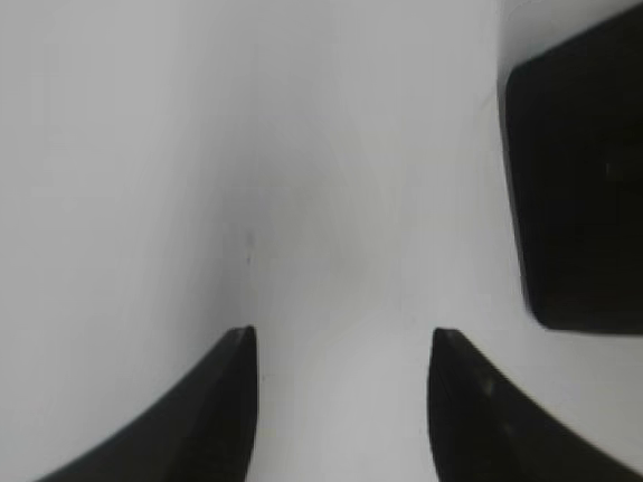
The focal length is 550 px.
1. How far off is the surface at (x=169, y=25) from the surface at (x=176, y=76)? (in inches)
1.3 inches
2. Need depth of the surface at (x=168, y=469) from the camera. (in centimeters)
7.0 centimeters
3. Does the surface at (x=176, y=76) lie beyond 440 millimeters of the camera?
no
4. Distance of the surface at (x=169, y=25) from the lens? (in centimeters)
33.2 centimeters
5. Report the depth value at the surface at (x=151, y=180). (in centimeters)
32.3 centimeters
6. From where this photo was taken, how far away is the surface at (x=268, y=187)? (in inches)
12.5 inches
